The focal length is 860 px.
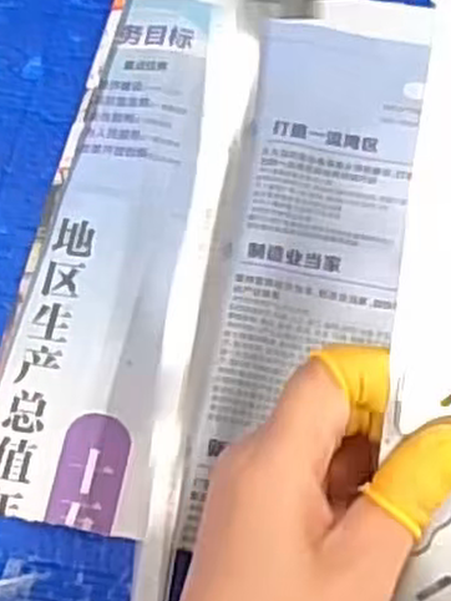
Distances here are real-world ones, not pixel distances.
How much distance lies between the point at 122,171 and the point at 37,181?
0.138 ft

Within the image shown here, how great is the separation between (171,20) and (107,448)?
20.7cm

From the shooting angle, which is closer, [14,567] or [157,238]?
[14,567]

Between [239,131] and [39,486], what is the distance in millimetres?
179

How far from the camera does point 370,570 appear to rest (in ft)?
0.799

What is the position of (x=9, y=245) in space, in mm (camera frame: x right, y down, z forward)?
(-96, -25, 384)

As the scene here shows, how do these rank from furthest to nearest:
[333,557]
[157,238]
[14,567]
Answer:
[157,238], [14,567], [333,557]

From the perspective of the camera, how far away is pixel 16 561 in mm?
338

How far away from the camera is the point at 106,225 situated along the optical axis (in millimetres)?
379

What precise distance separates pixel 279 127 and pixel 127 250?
0.093 m

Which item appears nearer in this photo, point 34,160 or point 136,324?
point 136,324

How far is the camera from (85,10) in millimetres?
427

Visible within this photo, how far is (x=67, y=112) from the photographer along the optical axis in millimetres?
410

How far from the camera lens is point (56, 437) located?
0.348 metres

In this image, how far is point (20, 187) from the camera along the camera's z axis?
39.6 centimetres

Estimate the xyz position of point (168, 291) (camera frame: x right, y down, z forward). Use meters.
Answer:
(-0.024, -0.004, 0.369)

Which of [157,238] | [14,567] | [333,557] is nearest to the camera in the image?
[333,557]

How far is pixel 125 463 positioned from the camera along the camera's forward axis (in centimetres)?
34.6

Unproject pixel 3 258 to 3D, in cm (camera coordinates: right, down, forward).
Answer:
(-9.8, -1.9, 38.1)

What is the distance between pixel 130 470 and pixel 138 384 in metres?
0.035

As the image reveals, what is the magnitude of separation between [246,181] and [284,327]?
0.070 meters

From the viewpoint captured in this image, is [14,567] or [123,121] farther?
[123,121]

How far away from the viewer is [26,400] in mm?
356
